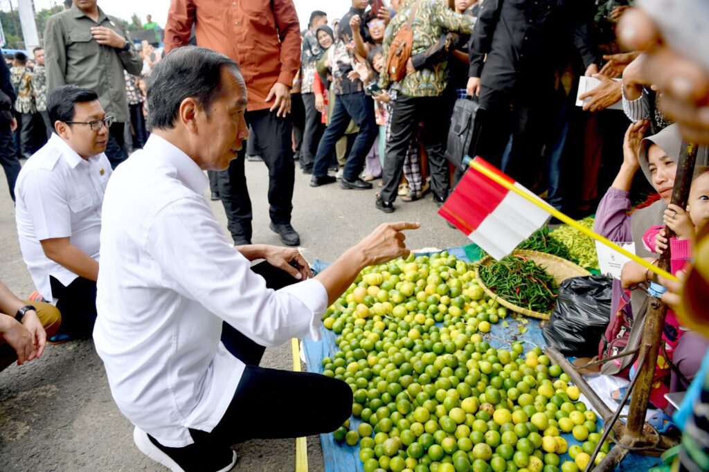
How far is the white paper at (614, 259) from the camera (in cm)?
247.1
